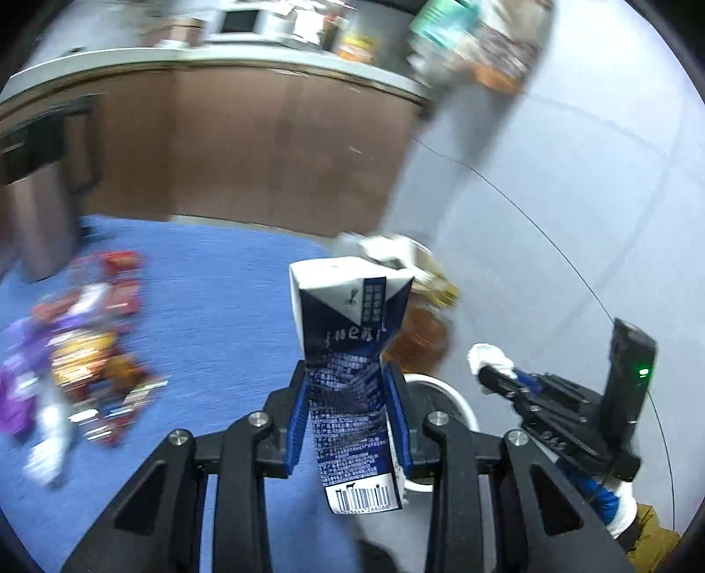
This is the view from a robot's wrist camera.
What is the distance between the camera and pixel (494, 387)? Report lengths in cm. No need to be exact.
20 cm.
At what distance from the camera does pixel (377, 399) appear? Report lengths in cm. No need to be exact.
11 cm from the camera.
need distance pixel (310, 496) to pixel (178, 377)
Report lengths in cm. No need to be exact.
I'd say 16 cm.
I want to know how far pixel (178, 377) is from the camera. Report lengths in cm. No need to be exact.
It's about 21 cm away.
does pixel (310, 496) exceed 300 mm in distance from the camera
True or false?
False.
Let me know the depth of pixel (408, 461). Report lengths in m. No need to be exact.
0.06 m from the camera.
